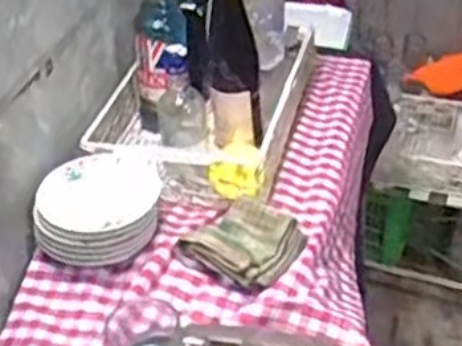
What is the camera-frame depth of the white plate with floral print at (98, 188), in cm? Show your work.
Edge pixels: (35, 193), (160, 193)
Real size parallel to the image plane ≈ 15.6 cm
Apparent size = 160 - 35 = 125 px
Focal length ≈ 820 px
Distance from the camera = focal length × real size / apparent size = 820 × 15.6 / 125 = 102.3 cm
